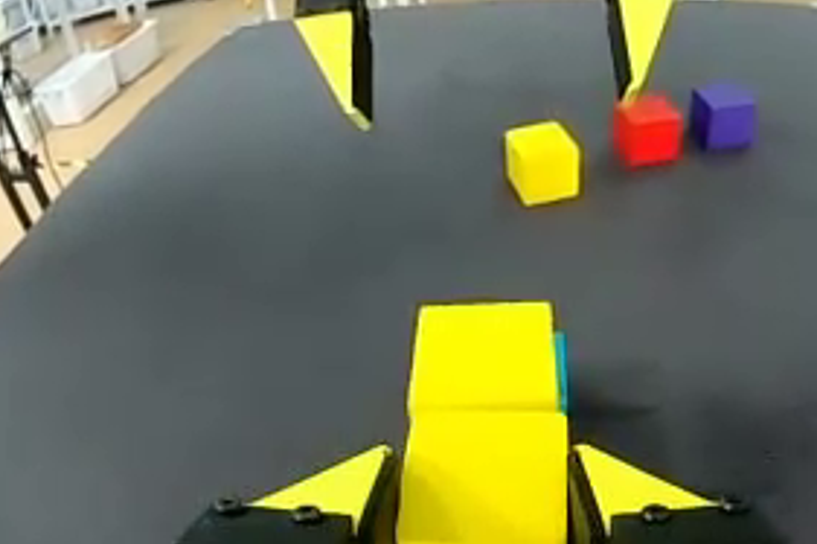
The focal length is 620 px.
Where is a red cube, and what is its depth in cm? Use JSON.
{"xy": [649, 129], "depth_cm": 33.3}
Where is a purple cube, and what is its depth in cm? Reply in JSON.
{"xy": [722, 106], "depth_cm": 33.8}
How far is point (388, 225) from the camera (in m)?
0.315
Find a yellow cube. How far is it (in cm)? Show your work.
Pixel: (539, 152)
Opposite edges: (537, 127), (549, 202)
Size in the image = sqrt((549 - 537)^2 + (202 - 127)^2) = 76 px
True size: about 4.0 cm
Distance from the camera = focal length * true size / size in the image = 620 * 4.0 / 76 = 32.6 cm
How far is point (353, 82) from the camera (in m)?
0.192
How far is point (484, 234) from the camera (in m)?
0.303
